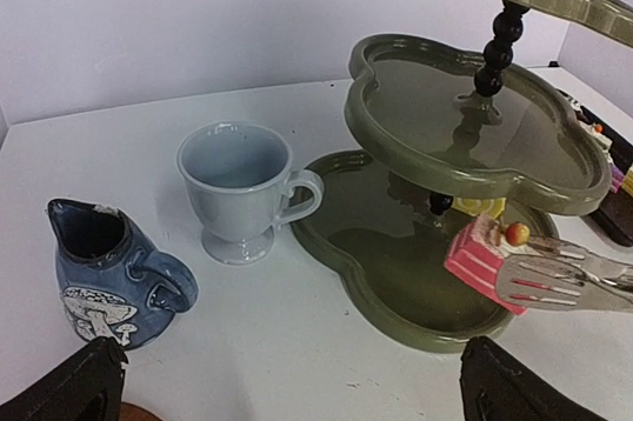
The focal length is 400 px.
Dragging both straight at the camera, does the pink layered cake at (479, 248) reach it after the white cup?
no
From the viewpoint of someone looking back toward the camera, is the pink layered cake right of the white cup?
no
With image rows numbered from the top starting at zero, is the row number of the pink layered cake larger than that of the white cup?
yes
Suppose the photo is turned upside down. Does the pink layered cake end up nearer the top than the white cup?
yes
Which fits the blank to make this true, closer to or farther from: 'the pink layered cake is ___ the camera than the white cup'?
closer to
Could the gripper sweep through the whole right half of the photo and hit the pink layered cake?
yes
